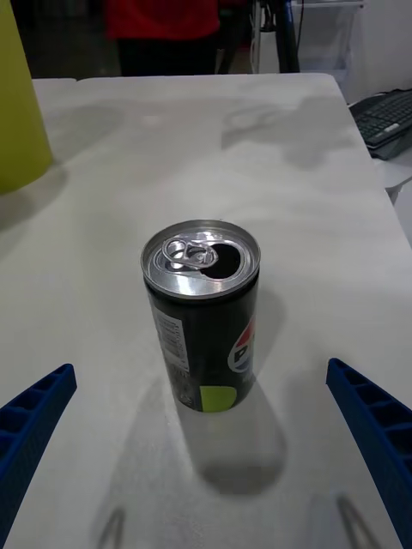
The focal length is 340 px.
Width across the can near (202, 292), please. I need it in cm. Maybe 4.7 cm.
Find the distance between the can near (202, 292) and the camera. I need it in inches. Close to 5.2 in.
